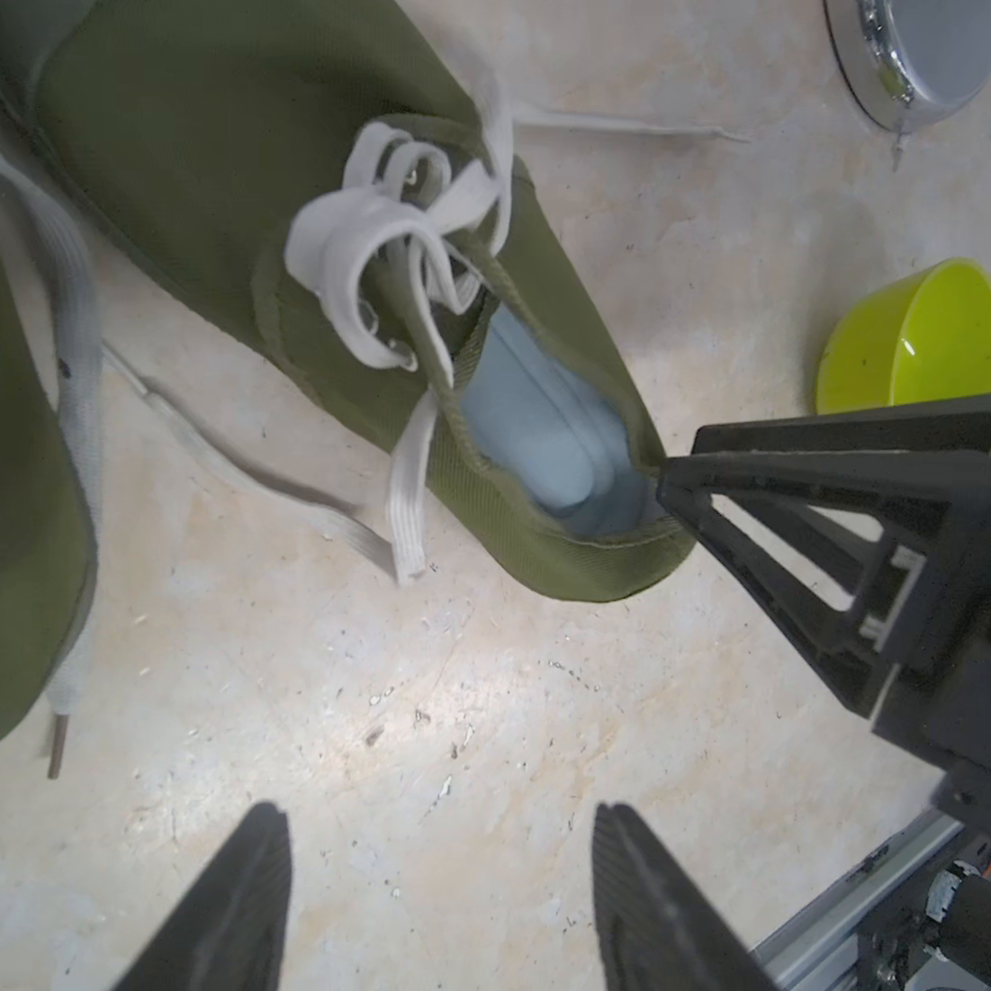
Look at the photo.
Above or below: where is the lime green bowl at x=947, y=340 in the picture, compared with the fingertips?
In the picture, the lime green bowl at x=947, y=340 is above the fingertips.
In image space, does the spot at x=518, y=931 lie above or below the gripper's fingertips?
In the image, the spot at x=518, y=931 is below the gripper's fingertips.
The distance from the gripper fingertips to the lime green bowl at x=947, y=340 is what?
Around 15.0 inches, I'd say.
